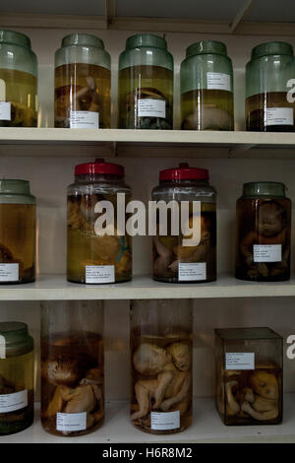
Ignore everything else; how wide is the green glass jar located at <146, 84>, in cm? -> 14.7 centimetres.
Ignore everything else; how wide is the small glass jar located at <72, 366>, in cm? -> 17.3 centimetres.
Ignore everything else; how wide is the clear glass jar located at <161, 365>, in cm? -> 16.5 centimetres.
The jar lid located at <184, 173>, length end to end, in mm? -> 134 millimetres.
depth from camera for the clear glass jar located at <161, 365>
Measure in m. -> 1.884 metres.
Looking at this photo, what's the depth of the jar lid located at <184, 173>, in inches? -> 74.3 inches.
